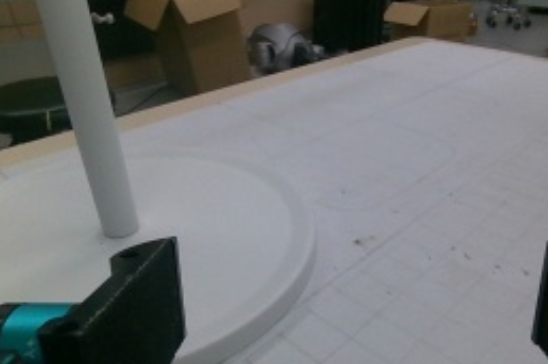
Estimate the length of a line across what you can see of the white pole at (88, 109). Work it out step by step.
True span: about 1.7 cm
Edges: (70, 115), (109, 104)
Span in the image = sqrt((109 - 70)^2 + (115 - 104)^2) = 41 px
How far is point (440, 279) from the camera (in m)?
0.236
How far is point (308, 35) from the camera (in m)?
3.078
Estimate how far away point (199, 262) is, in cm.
22.9
